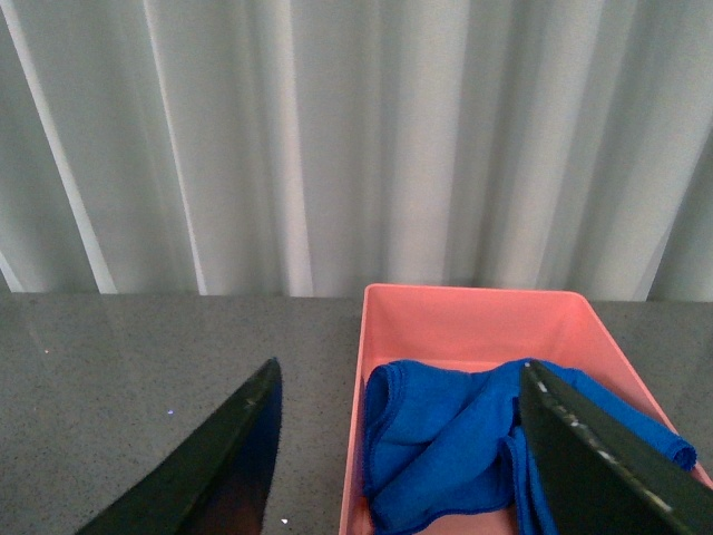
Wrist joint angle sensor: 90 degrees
What's the depth of pixel [480, 231] in this frame? Measure in cm. Return JSON. Answer: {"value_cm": 65.1}
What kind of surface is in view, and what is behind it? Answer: It is a dark grey speckled surface with a pale grey curtain behind it.
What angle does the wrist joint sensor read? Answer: The wrist joint sensor reads 90 degrees.
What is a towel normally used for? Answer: A towel is normally used for drying or wiping things.
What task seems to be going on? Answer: Moving a cloth into or out of a bin
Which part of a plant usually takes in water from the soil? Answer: The roots usually take in water from the soil.
